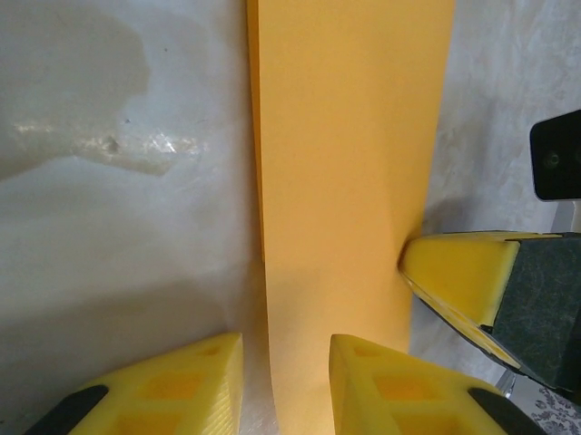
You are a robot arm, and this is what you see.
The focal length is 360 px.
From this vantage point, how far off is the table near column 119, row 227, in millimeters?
I'd say 66 millimeters.
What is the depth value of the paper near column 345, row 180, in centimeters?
Roughly 11.0 centimeters.
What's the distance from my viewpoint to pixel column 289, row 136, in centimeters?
Approximately 8.9 centimeters.
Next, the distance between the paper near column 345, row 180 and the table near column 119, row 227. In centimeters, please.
~6.8 centimeters
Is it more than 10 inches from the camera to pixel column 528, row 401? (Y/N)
Y
